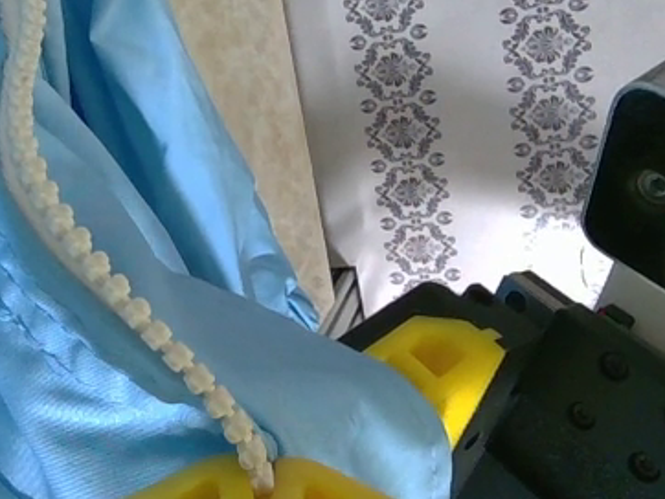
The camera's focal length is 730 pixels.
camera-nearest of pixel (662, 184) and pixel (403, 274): pixel (662, 184)
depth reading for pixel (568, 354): 6.5 in
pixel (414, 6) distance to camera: 25.4 in
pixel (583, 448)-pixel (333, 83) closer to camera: pixel (583, 448)
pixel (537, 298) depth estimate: 6.7 in
